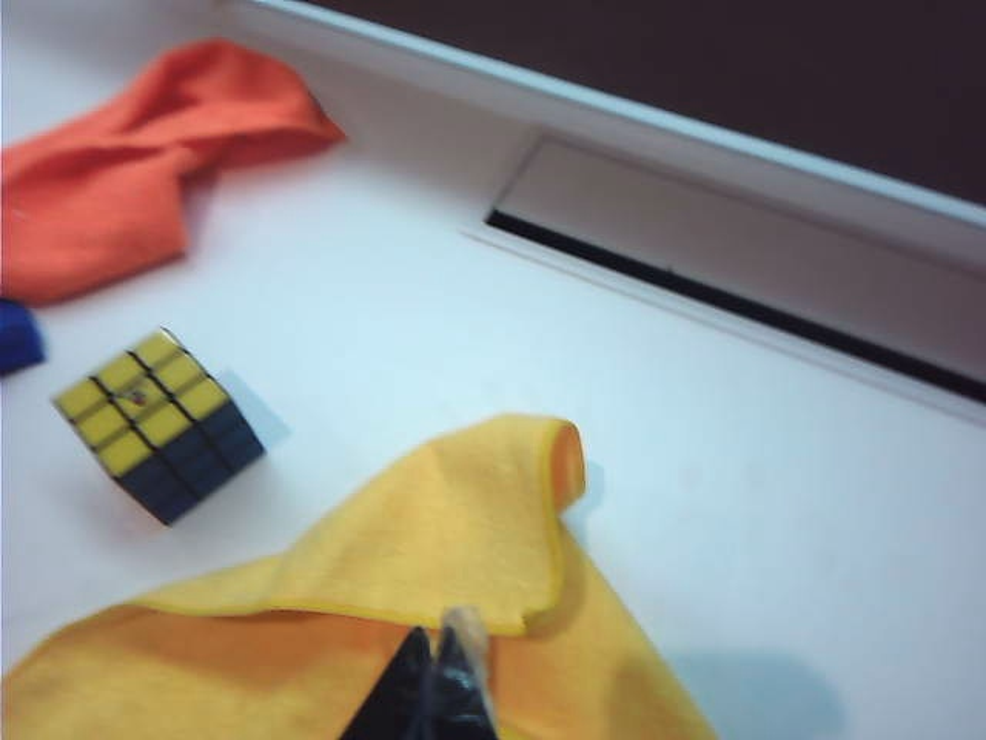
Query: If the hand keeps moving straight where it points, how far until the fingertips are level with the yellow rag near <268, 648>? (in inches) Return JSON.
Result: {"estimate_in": 5.1}
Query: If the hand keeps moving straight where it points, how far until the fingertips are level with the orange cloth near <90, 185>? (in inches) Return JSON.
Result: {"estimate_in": 14.1}
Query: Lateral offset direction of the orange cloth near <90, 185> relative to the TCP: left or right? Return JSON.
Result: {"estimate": "left"}
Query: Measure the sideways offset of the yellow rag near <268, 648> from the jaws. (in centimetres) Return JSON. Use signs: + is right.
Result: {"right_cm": -9.4}
